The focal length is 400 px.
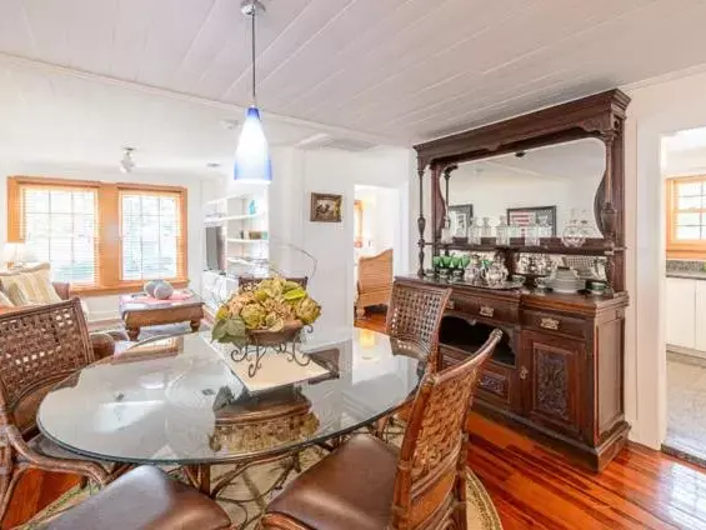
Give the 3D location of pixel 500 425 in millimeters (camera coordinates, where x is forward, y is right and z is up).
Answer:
(2663, 1018, -1103)

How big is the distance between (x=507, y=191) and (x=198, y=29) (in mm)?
2385

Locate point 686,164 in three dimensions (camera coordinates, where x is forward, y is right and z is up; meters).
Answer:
(4.24, 3.80, 1.14)

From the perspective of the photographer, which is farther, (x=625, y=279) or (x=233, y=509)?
(x=625, y=279)

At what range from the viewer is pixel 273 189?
15.3ft

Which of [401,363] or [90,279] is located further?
[90,279]

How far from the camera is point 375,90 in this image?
8.36ft

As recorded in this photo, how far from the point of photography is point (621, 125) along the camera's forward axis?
2.38 metres

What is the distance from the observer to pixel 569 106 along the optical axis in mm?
2422

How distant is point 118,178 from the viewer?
6.52 m

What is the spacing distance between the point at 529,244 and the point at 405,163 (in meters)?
2.80

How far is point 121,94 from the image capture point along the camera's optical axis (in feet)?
9.42

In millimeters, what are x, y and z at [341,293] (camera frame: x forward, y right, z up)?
(4940, -123, -348)

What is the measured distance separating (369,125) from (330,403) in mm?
2531

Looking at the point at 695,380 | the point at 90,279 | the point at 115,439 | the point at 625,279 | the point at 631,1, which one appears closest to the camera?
the point at 115,439

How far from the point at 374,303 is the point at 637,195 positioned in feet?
14.8

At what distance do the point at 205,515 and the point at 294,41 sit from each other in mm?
1945

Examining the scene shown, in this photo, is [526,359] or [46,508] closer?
[46,508]

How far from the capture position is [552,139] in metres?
2.76

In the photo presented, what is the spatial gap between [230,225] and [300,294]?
4565 mm

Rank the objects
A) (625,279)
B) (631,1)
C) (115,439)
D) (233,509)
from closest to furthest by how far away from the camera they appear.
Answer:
1. (115,439)
2. (631,1)
3. (233,509)
4. (625,279)

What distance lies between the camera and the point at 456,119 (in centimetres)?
308

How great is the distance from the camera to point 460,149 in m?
3.22
